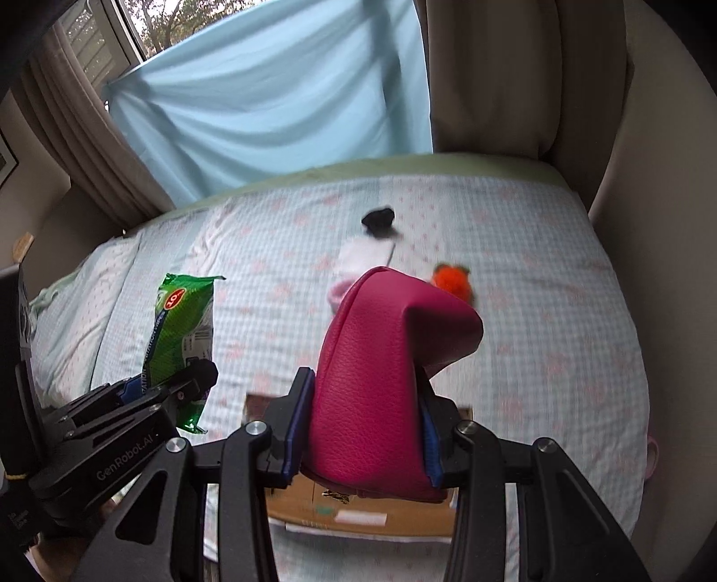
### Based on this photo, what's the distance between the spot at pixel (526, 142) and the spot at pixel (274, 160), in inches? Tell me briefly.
~36.4 inches

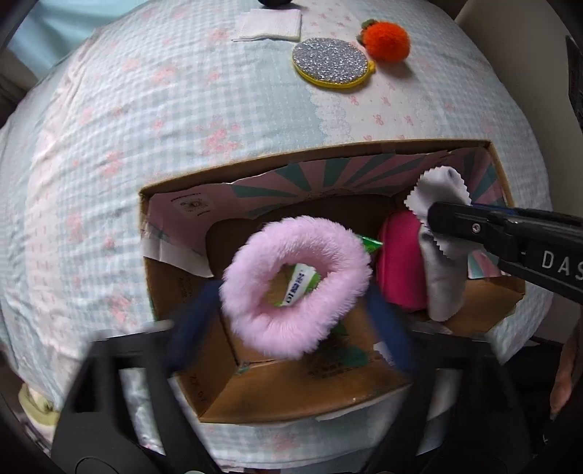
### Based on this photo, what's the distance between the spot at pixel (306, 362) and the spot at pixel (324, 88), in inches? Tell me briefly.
~12.3 inches

